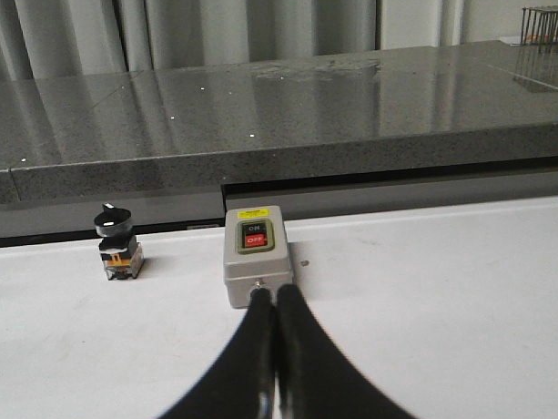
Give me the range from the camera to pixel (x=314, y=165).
About 0.507 m.
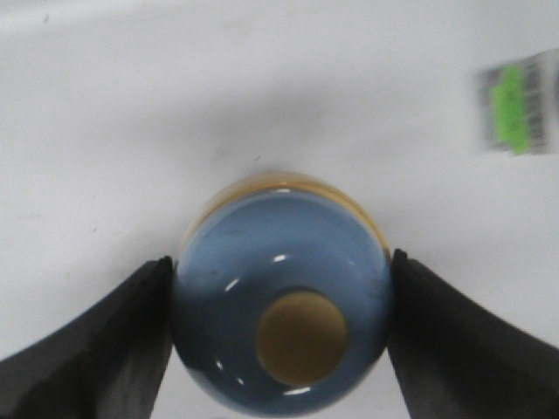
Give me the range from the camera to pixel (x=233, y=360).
About 0.094 m.
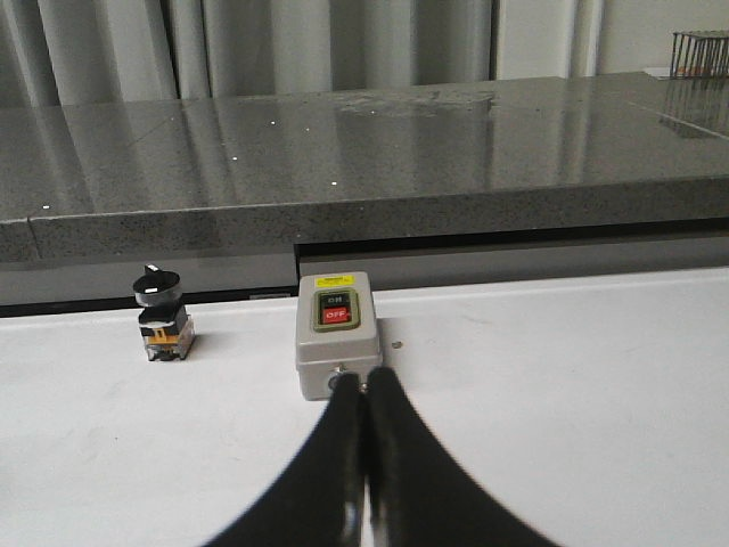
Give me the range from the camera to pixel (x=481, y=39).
About 1.027 m.
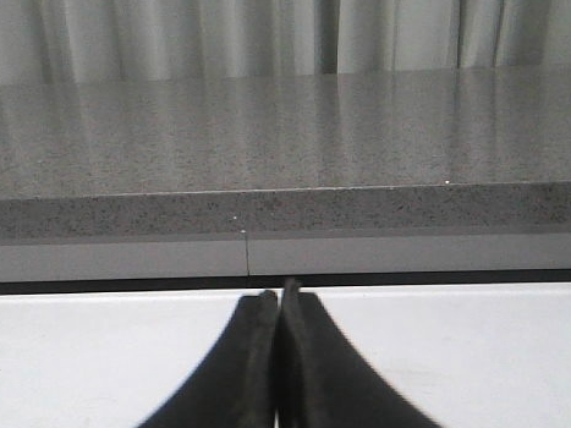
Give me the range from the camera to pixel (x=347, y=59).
About 1.113 m.
